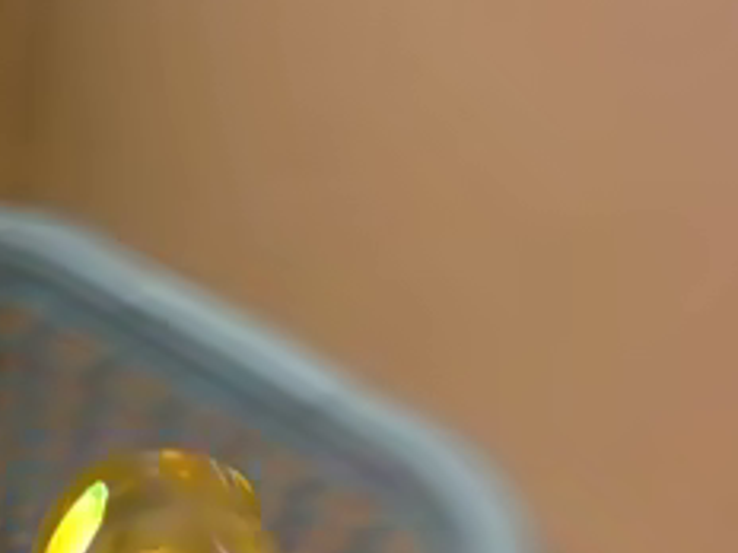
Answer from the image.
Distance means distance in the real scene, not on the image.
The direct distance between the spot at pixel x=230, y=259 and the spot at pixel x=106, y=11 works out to 16.2 centimetres.
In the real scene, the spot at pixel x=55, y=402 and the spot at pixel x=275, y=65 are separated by 21.8 centimetres, point to point.
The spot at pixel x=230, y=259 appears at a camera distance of 64.1 centimetres.
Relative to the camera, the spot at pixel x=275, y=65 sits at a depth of 56.1 centimetres.
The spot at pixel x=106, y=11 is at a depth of 59.1 centimetres.
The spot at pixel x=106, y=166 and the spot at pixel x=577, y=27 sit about 30.5 centimetres from each other.
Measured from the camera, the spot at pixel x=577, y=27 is 48.6 centimetres away.
